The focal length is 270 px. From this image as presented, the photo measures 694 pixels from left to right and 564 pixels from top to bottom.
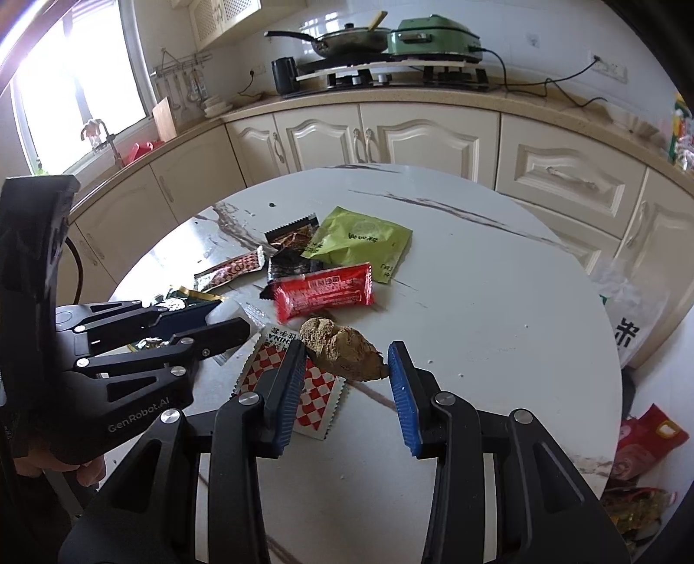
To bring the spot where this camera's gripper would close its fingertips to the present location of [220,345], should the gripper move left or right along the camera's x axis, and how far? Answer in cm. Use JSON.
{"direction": "left", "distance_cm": 6.8}

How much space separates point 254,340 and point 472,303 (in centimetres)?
16.8

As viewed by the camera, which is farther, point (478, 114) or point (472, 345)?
point (478, 114)

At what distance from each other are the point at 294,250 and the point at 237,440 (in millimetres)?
198

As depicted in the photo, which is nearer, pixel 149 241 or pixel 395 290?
pixel 395 290

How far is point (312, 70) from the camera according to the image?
0.813m

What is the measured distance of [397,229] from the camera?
9.88 inches

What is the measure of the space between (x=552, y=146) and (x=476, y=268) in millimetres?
531

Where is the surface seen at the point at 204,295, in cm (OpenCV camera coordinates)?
(-13.6, 1.5, 23.8)

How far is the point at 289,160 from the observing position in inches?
40.30

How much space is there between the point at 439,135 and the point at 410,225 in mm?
507

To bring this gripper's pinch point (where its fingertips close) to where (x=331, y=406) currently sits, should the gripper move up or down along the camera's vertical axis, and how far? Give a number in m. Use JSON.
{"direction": "down", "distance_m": 0.040}

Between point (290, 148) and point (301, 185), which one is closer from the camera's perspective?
point (301, 185)

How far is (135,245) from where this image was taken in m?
0.949

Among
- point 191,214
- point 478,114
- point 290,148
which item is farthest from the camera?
point 191,214

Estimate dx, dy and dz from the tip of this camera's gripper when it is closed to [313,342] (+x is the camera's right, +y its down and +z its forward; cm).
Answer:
(-1.5, -0.8, -0.8)

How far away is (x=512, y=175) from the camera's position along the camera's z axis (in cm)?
55.2

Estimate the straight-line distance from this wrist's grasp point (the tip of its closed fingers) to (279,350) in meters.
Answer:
0.070

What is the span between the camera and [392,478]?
0.374ft

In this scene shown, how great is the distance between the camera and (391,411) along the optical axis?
0.471 ft

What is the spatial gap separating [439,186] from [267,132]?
0.930 m

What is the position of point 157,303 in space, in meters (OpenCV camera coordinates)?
(-0.206, 0.025, 0.246)

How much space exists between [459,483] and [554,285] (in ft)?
0.690

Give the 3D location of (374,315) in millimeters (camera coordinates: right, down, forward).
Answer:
(22, 26, 195)

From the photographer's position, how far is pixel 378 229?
0.248m

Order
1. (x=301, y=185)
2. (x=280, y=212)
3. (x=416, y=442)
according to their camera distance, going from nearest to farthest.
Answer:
1. (x=416, y=442)
2. (x=280, y=212)
3. (x=301, y=185)

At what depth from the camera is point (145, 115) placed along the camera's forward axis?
1.147m
